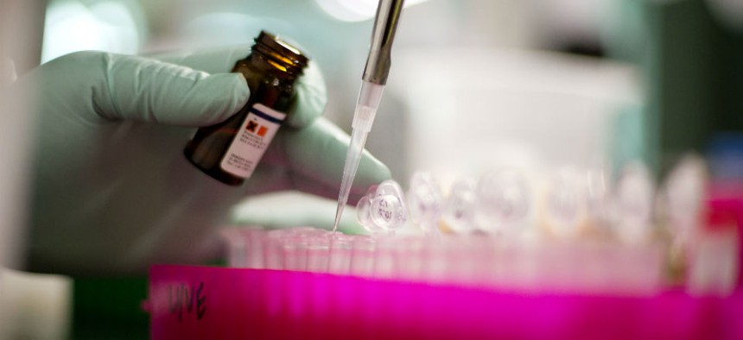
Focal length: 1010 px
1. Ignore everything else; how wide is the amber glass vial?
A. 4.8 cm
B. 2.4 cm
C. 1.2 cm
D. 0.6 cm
B.
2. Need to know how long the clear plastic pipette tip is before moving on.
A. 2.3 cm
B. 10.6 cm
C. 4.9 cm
C.
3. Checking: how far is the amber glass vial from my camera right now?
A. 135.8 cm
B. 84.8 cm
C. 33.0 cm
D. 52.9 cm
C.
